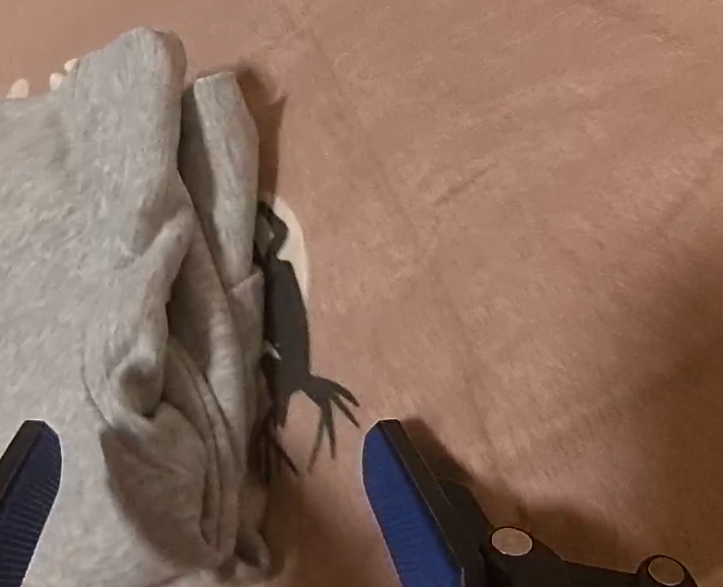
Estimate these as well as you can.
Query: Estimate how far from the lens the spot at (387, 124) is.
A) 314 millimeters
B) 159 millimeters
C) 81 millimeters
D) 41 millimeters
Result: B
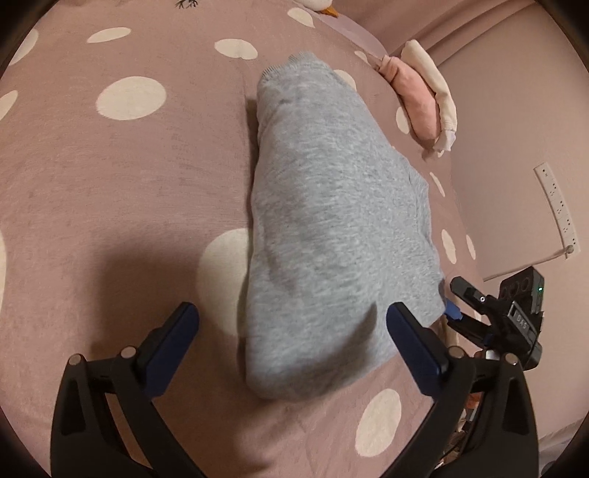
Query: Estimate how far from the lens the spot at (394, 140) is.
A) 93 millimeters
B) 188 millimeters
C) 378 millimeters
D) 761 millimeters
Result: C
